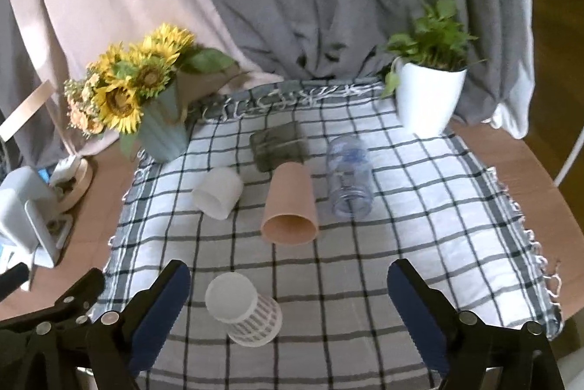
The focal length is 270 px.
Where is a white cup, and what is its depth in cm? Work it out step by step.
Pixel: (218, 193)
Endpoints: (200, 179), (237, 203)
Size in pixels = sqrt((237 - 200)^2 + (203 - 179)^2) = 44 px
Actual size: about 6.6 cm
Depth = focal length * actual size / size in pixels = 270 * 6.6 / 44 = 40.5 cm
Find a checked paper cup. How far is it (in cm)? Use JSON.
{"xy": [243, 310], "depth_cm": 22.9}
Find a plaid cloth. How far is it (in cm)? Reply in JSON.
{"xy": [372, 258], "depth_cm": 33.7}
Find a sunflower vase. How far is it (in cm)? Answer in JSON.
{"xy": [163, 133], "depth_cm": 48.3}
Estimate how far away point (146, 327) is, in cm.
7.2
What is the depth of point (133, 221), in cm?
44.0
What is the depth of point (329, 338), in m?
0.276
